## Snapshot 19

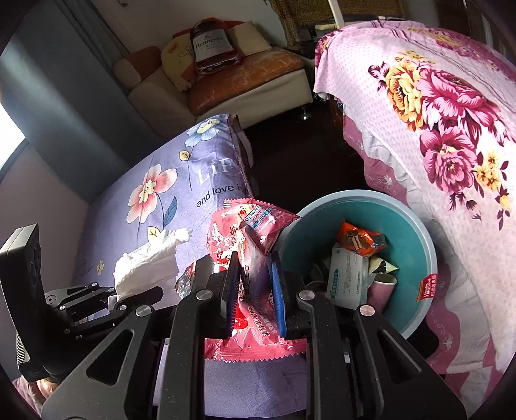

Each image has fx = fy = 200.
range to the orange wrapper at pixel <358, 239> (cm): 30.6
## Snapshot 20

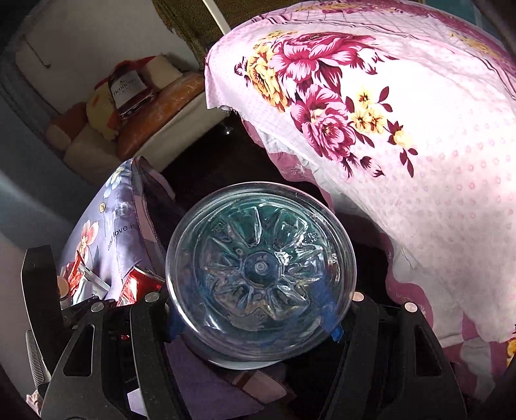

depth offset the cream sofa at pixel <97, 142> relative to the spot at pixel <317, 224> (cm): 72.4
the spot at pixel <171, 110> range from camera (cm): 85.6
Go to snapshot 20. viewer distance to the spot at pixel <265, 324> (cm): 7.9
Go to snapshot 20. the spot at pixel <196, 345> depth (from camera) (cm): 20.3
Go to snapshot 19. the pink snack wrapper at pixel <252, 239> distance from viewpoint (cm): 11.5
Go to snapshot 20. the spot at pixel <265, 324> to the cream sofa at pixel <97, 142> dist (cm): 124.4
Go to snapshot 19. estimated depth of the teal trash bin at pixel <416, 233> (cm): 20.4
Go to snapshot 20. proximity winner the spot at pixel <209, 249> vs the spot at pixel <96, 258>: spot at pixel <209, 249>
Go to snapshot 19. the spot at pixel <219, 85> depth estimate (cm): 87.6
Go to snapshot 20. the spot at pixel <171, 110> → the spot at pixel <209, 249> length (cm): 100.5
